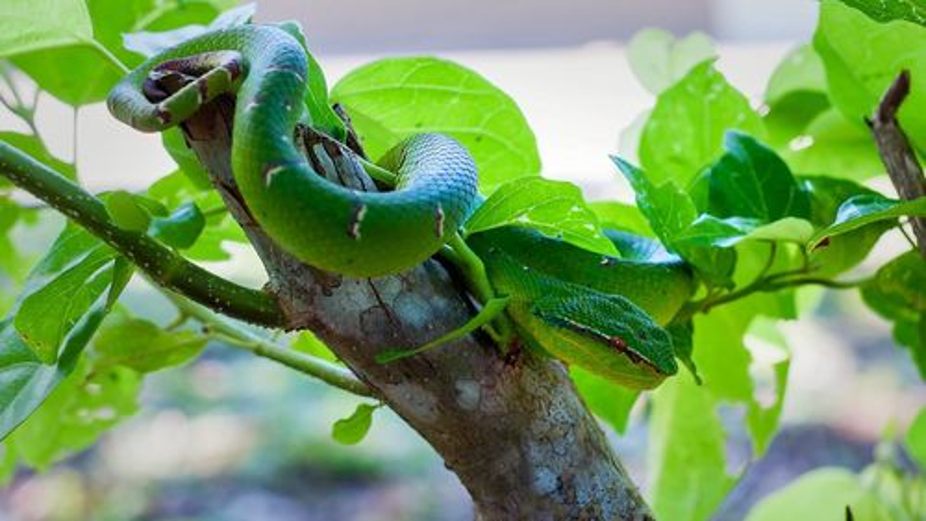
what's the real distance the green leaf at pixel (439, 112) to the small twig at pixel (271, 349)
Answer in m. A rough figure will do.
roughly 0.08 meters
